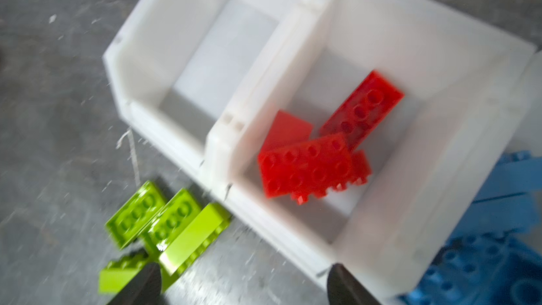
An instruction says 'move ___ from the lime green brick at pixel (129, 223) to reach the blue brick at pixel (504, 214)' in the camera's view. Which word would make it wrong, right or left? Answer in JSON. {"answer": "left"}
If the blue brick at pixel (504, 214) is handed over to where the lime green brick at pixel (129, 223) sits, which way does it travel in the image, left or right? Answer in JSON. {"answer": "left"}
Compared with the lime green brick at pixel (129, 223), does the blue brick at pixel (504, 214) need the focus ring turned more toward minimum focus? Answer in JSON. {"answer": "yes"}
